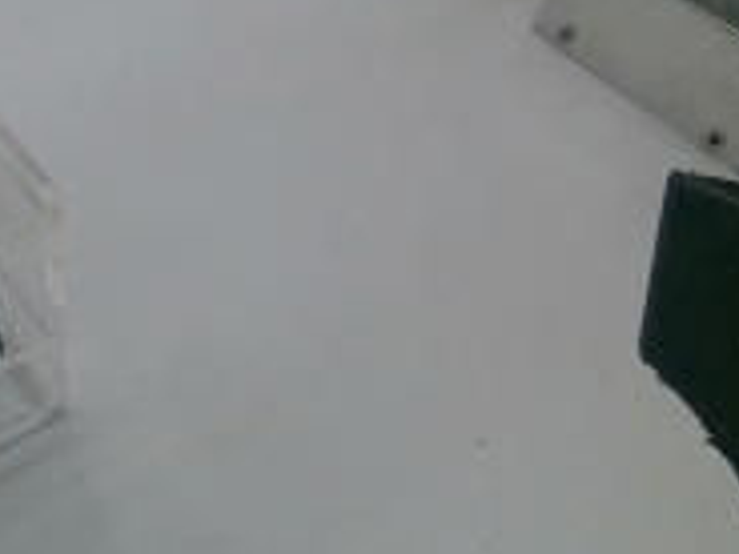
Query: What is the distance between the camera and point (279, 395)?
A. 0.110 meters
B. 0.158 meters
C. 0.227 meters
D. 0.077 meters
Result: C. 0.227 meters
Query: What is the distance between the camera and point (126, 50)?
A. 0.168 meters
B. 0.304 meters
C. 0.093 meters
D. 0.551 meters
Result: B. 0.304 meters
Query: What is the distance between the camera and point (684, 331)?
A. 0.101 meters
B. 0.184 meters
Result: A. 0.101 meters
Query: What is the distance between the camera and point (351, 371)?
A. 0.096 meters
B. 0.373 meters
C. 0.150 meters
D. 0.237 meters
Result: D. 0.237 meters
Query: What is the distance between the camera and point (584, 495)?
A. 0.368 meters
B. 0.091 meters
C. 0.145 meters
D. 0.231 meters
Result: D. 0.231 meters
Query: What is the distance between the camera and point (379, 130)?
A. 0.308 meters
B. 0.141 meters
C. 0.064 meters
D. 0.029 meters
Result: A. 0.308 meters
